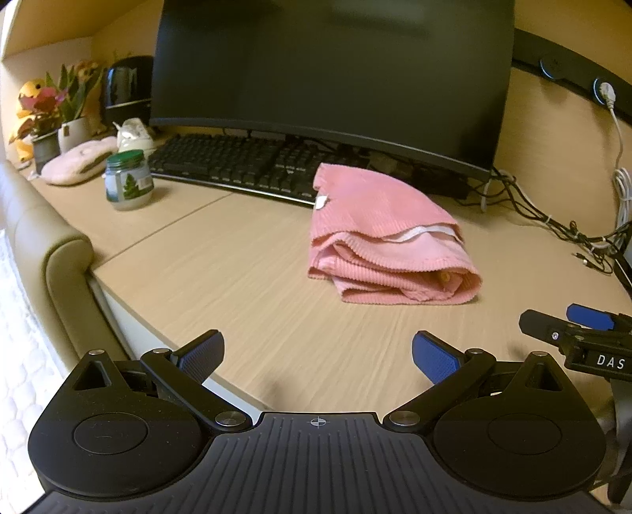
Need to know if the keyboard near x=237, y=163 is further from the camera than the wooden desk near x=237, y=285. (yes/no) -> yes
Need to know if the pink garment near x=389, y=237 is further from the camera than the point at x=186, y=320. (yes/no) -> yes
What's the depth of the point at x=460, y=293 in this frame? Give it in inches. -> 11 inches
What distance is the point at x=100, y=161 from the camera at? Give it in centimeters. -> 45 centimeters
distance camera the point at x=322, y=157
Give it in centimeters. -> 43 centimeters
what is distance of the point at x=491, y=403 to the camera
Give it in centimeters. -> 6 centimeters
